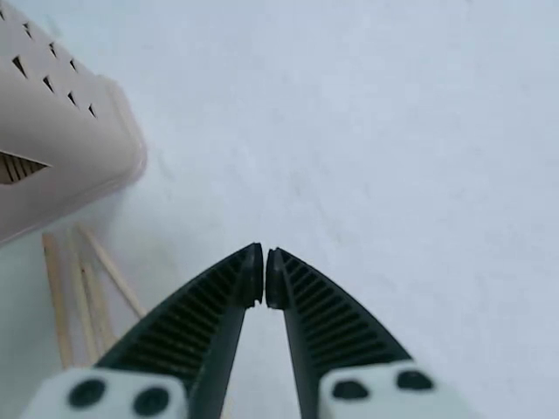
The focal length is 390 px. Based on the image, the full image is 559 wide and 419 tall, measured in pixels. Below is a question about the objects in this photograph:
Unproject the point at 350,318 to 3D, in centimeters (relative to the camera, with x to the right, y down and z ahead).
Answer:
(1.6, 2.7, 9.9)

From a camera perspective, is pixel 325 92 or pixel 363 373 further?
pixel 325 92

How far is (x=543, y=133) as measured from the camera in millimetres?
219

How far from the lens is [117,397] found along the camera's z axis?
2.80 inches

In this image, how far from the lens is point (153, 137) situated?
23.7cm

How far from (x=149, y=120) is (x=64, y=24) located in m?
0.088

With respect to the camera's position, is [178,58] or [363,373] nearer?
[363,373]

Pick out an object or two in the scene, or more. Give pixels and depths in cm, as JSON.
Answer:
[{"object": "basket", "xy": [62, 140], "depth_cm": 16.8}]

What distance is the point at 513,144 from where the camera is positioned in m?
0.219

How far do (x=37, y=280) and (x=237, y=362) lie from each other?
0.420ft

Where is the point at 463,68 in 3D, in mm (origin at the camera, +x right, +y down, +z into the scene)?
(100, -81, 226)

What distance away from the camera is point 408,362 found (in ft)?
0.274

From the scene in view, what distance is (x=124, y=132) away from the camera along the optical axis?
8.66 inches

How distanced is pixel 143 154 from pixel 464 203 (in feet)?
0.610

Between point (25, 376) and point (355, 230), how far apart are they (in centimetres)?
20.8

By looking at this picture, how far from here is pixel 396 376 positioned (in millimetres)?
78

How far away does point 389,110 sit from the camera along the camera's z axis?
22.7cm
